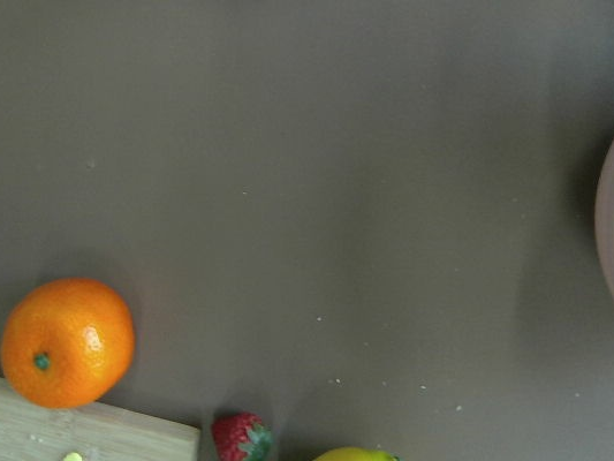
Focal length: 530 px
distance camera the orange
Answer in millimetres. About 305mm.
How wide does the orange measure (millimetres)? About 77mm.
